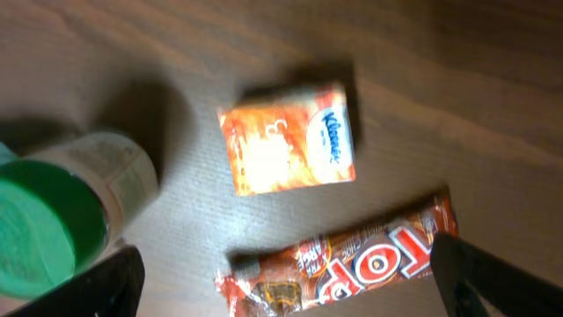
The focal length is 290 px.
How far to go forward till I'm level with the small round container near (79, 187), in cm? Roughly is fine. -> ~5 centimeters
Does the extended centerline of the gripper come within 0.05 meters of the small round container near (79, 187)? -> No
